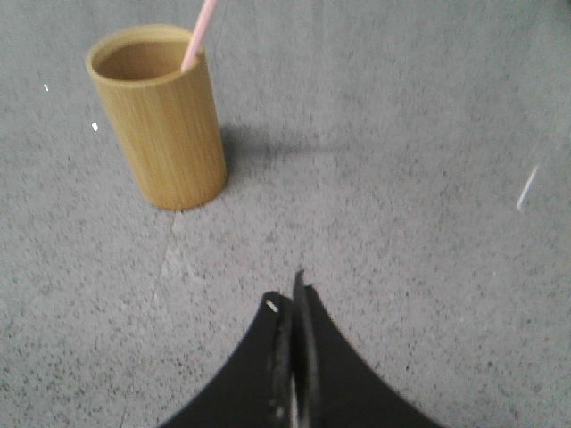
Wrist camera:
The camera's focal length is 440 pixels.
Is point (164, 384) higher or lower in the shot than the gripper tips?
lower

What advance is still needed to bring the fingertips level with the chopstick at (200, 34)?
8.3 inches

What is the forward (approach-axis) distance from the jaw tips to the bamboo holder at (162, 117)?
8.2 inches

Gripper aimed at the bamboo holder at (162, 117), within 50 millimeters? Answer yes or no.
no

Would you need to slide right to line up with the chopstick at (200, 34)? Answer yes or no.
no

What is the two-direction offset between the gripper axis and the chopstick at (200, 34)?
2.3 inches left and 2.9 inches up

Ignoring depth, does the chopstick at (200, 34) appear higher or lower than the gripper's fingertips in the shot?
higher

